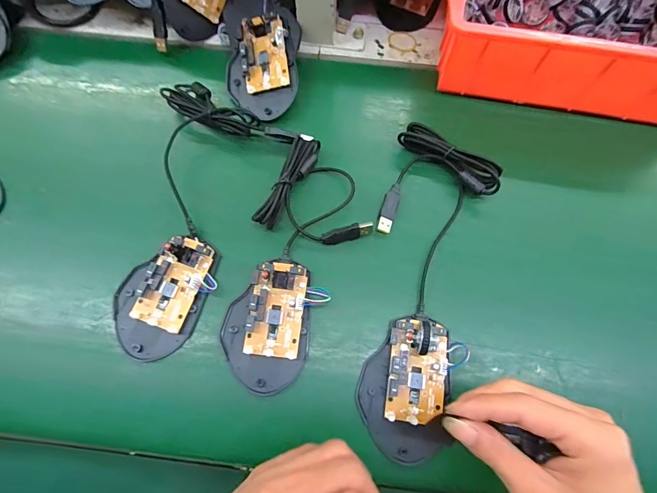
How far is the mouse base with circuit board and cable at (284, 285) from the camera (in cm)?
32.6
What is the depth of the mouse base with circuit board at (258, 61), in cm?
38.3
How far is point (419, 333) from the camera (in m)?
0.30
